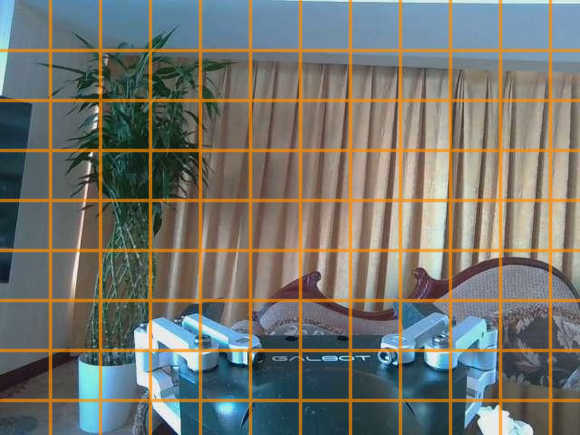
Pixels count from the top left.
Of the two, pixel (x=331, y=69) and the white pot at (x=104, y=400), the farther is pixel (x=331, y=69).
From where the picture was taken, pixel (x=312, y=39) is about 2.18 metres away.
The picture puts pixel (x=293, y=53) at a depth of 2.44 metres.
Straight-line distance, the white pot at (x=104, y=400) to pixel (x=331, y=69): 2.49 metres.
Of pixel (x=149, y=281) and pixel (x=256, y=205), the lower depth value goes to pixel (x=149, y=281).
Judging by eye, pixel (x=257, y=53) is 2.49 metres from the camera.
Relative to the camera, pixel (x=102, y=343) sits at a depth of 1.93 metres.
